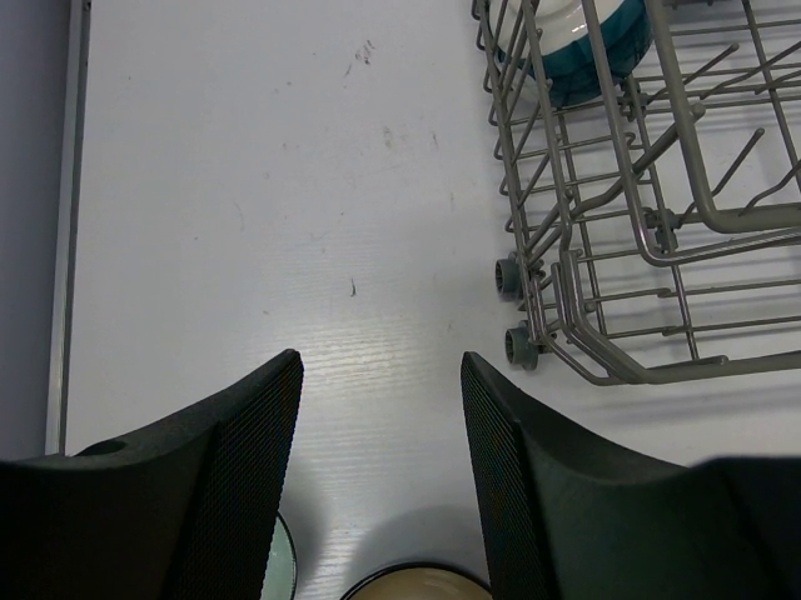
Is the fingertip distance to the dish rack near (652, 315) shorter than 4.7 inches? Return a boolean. False
